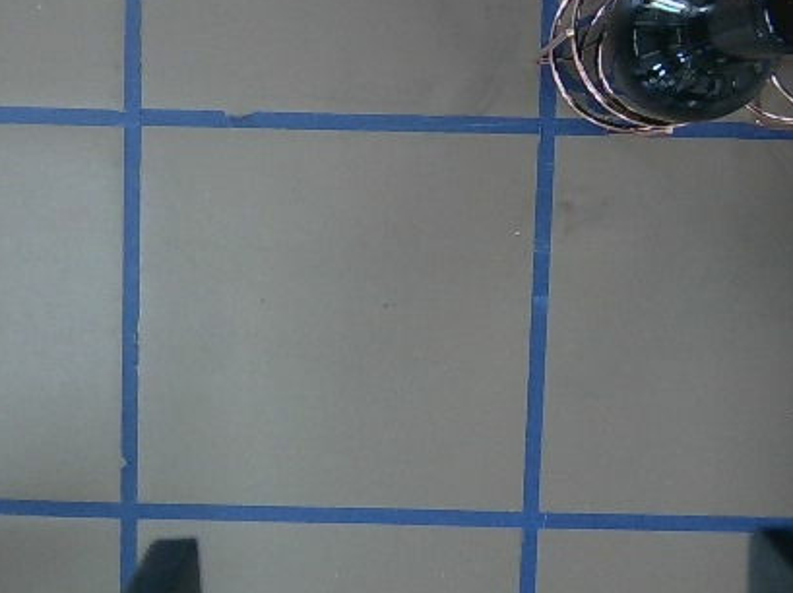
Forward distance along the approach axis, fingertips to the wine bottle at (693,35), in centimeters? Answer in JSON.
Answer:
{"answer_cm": 19.6}
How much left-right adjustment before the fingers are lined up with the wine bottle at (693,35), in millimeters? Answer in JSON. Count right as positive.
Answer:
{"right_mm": 100}
